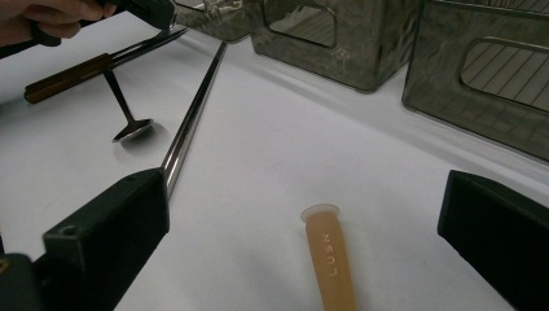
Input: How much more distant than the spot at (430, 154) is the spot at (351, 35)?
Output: 2.7 centimeters
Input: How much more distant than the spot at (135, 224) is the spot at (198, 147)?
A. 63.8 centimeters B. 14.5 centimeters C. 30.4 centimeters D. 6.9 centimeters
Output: B
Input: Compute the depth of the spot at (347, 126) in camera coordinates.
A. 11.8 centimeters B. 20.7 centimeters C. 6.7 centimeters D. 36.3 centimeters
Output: B
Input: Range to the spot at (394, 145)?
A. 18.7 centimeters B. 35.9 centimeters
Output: A
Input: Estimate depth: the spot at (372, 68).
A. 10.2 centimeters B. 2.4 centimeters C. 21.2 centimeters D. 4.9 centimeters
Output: C
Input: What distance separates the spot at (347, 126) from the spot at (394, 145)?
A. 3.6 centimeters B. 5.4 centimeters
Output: A
